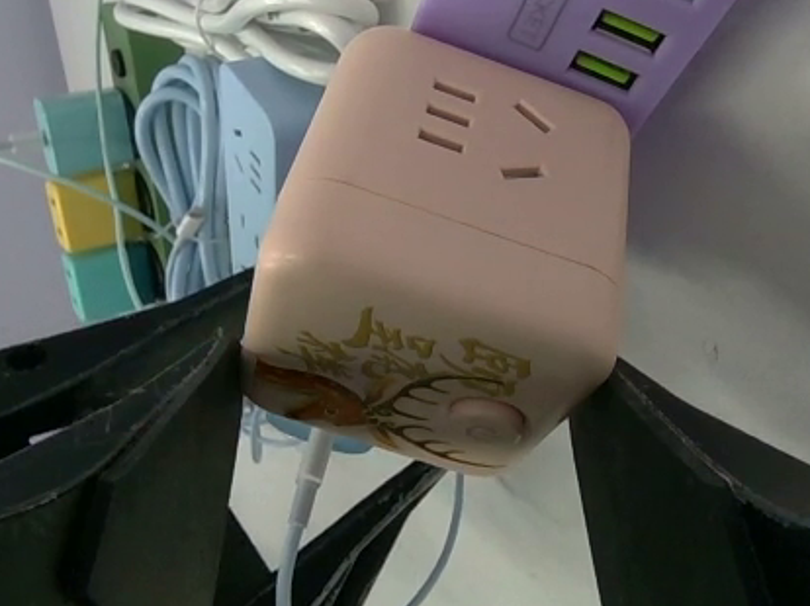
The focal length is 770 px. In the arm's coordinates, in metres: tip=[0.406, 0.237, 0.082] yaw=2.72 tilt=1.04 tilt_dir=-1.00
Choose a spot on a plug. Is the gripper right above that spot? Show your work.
Plug: at (433, 307)
Going straight down, the gripper lands at: (409, 352)
Error right in the picture ≈ 0.026 m
Error up in the picture ≈ 0.024 m
Picture right, in the arm's axes = (cos(yaw), sin(yaw)) = (cos(2.72), sin(2.72)) = (-0.912, 0.409)
Picture up, in the arm's axes = (-sin(yaw), cos(yaw)) = (-0.409, -0.912)
Move = error right × picture right + error up × picture up = 0.026 × (-0.912, 0.409) + 0.024 × (-0.409, -0.912) = (-0.034, -0.011) m
New position = tip + move = (0.406, 0.237) + (-0.034, -0.011) = (0.372, 0.226) m
Length of the move = √((-0.034)² + (-0.011)²) = 0.036 m
Lined up (within 0.02 m)? 0.036 ≥ 0.02, so no
